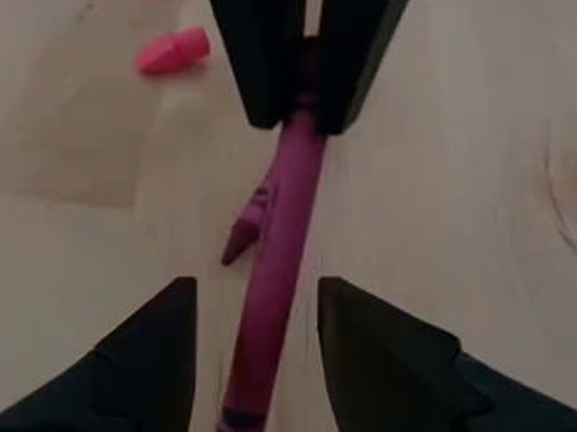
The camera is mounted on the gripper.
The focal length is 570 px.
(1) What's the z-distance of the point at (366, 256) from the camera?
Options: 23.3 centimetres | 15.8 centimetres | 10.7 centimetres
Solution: 15.8 centimetres
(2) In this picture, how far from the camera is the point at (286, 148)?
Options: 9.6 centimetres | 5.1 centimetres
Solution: 9.6 centimetres
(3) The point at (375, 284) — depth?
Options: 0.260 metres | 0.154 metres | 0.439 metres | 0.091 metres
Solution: 0.154 metres
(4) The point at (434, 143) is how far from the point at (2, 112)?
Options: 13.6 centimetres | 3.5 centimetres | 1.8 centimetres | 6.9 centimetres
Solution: 13.6 centimetres
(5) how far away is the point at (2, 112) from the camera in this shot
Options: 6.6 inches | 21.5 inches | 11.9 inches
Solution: 6.6 inches
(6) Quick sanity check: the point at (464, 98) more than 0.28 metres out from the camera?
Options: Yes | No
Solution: No
